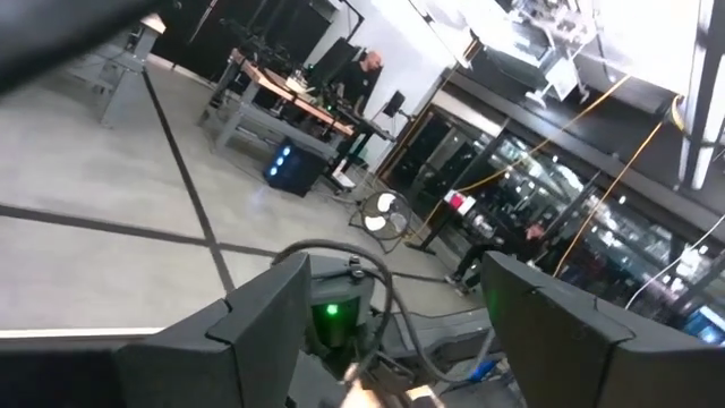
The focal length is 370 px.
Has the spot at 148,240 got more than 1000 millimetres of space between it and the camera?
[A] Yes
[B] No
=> A
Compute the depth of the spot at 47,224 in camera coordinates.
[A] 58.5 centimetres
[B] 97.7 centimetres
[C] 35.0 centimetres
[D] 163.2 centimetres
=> D
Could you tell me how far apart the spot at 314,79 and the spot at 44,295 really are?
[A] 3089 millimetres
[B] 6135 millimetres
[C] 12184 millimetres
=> A
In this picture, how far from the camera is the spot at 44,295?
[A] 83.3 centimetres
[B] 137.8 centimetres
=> B
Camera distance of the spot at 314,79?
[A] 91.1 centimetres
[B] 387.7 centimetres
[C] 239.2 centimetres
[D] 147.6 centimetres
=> B
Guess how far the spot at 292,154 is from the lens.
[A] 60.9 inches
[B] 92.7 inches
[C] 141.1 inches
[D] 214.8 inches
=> C
